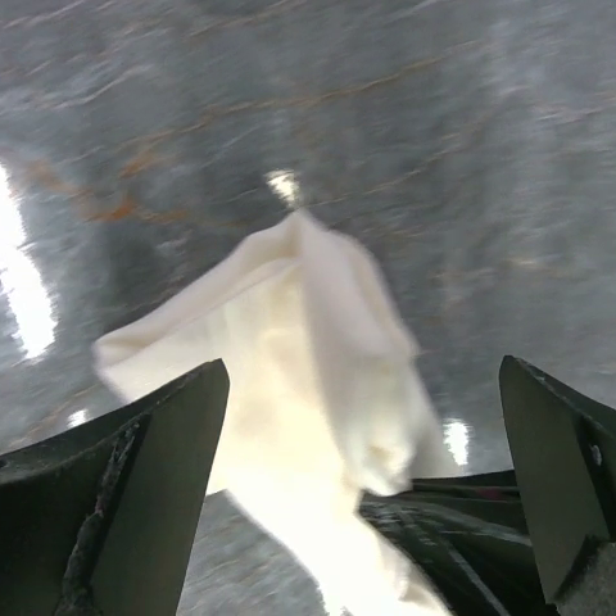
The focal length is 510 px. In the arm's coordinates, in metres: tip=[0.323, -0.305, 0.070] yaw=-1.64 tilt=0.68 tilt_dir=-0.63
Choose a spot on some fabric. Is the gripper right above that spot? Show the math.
Fabric: at (311, 422)
Where the gripper would land: (333, 343)
Gap right in the picture ~ -0.003 m
Gap up in the picture ~ -0.039 m
Picture right, in the arm's axes = (cos(yaw), sin(yaw)) = (cos(-1.64), sin(-1.64)) = (-0.069, -0.998)
Picture up, in the arm's axes = (-sin(yaw), cos(yaw)) = (0.998, -0.069)
Move = gap right * picture right + gap up * picture up = -0.003 * (-0.069, -0.998) + (-0.039) * (0.998, -0.069) = (-0.039, 0.006) m
Goal = tip + move = (0.323, -0.305) + (-0.039, 0.006) = (0.284, -0.299) m
Distance to move = sqrt((-0.039)**2 + 0.006**2) = 0.039 m
Lined up (within 0.02 m)? 0.039 >= 0.02, so no
